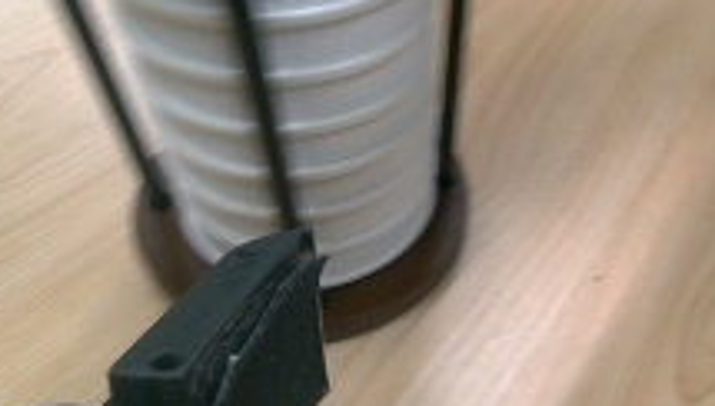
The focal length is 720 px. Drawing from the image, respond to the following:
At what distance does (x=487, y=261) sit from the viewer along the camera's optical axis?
236mm

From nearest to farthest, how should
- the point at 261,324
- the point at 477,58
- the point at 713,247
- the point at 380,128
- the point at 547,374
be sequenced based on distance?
1. the point at 261,324
2. the point at 380,128
3. the point at 547,374
4. the point at 713,247
5. the point at 477,58

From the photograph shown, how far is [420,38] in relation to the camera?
17.9cm

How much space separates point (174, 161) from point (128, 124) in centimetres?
2.7

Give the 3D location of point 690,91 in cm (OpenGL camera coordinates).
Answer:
(14.2, 4.9, -29.2)

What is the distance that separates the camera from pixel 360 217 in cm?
20.2

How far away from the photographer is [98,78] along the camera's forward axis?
20.8 centimetres

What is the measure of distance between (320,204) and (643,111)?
0.161 metres

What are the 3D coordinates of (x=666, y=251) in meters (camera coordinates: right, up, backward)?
(0.106, -0.016, -0.234)

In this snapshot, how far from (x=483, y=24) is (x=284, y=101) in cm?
18.7

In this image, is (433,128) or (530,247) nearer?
(433,128)

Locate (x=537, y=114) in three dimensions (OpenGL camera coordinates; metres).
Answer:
(0.073, 0.036, -0.285)

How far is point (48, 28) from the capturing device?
0.334m

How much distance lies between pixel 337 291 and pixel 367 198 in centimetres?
3.5

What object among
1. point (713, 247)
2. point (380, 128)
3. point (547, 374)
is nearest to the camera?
point (380, 128)

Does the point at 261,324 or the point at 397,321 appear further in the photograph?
the point at 397,321

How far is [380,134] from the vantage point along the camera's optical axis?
18.6cm

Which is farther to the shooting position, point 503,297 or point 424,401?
point 503,297

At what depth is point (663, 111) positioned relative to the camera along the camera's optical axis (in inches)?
11.16

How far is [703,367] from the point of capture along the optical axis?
0.663 ft

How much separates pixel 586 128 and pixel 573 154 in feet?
0.056

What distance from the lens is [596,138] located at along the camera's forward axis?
10.79 inches

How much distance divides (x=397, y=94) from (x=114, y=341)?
113 millimetres
